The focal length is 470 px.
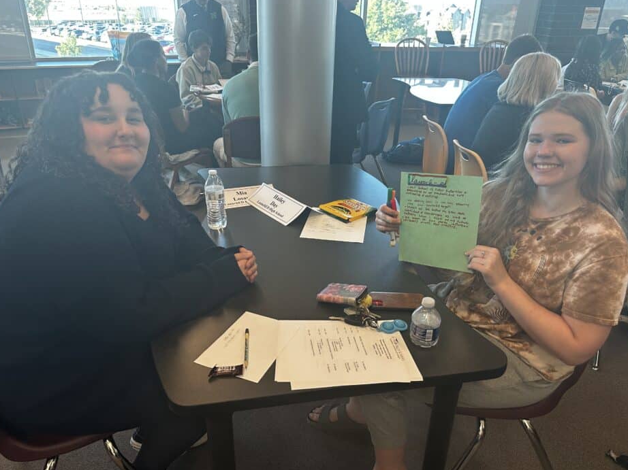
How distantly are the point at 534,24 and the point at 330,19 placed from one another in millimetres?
5534

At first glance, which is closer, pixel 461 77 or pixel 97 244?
pixel 97 244

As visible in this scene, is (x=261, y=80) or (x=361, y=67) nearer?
(x=261, y=80)

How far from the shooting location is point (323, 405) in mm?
1810

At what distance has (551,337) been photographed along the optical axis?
111cm

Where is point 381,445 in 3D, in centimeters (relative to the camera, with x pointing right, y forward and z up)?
(19, 134, -60)

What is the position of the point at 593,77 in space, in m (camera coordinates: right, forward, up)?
(2.35, 4.03, 1.33)

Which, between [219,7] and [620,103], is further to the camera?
[219,7]

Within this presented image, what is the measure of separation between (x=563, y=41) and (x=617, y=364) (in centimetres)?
512

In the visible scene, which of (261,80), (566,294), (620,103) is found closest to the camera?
(566,294)

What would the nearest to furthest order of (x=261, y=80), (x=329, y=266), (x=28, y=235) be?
(x=28, y=235)
(x=329, y=266)
(x=261, y=80)

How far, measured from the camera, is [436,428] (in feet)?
3.61

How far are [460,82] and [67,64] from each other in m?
4.72

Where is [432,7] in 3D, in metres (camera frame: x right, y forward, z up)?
(1.67, 6.76, 3.22)

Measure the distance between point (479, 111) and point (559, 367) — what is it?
7.10ft

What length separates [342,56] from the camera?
2.96m

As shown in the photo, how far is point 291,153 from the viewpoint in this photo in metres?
2.26

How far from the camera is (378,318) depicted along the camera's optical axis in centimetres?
111

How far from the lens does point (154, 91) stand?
3.20 metres

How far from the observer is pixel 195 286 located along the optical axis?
1.12 metres

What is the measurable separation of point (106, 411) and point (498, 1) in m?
7.46

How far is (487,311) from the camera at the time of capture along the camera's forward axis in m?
1.33

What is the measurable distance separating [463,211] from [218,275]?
62 centimetres
